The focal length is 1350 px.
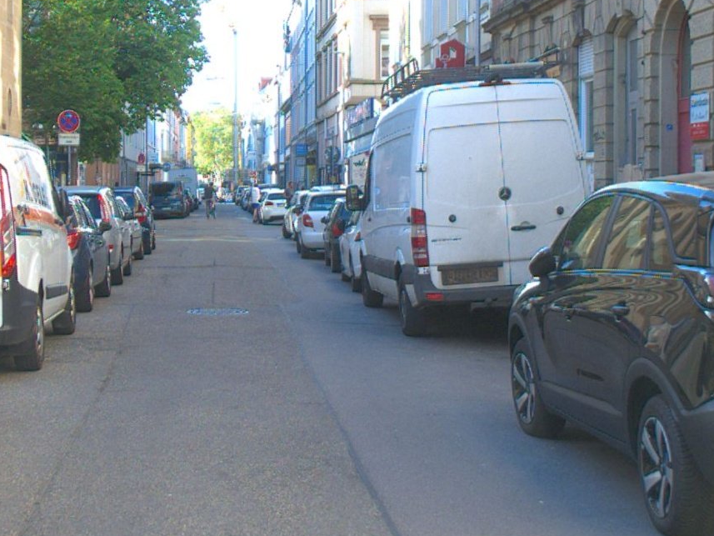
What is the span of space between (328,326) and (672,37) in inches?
268

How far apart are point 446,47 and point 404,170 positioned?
16.8 m

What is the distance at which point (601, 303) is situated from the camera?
24.2 ft

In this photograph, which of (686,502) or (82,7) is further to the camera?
(82,7)

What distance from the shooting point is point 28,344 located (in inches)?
439

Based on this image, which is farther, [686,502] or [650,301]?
[650,301]

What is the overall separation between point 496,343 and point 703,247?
834 cm

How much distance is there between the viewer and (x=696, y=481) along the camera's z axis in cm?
621

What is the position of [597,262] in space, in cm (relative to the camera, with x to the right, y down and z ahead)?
(132, -3, 754)

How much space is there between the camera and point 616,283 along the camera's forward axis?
7124 mm

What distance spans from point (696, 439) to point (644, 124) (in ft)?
44.8

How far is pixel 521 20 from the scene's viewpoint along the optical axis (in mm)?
26253

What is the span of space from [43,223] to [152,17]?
4340 cm

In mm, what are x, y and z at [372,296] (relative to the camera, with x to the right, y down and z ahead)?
(209, 366, 18580)

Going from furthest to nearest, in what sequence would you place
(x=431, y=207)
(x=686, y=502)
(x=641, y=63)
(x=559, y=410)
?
(x=641, y=63), (x=431, y=207), (x=559, y=410), (x=686, y=502)

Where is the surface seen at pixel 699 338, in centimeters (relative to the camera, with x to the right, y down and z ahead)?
(149, 29, 604)

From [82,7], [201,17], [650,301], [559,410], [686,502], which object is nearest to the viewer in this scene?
[686,502]

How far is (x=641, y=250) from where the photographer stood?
6.90 m

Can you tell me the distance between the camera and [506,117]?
46.4ft

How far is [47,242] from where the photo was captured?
11784 mm

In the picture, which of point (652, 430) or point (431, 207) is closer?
point (652, 430)

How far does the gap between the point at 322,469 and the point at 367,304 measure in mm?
11123

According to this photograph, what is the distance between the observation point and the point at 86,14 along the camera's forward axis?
41.8 m
